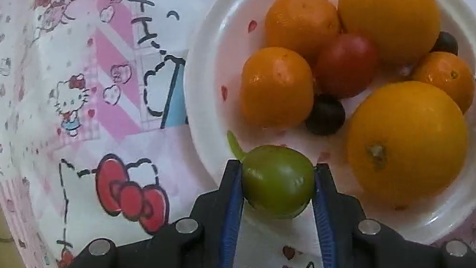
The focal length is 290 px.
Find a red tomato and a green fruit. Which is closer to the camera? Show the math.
Red tomato: at (346, 65), depth ≈ 14.5 cm
Green fruit: at (278, 184), depth ≈ 10.7 cm
Comparison: 10.7 < 14.5
Closer: green fruit
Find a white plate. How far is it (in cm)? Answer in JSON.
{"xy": [227, 5], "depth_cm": 17.0}
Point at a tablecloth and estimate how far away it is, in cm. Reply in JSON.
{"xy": [108, 53], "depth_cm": 16.1}
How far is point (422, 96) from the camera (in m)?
0.12
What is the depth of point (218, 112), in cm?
15.4
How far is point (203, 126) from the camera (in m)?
0.14
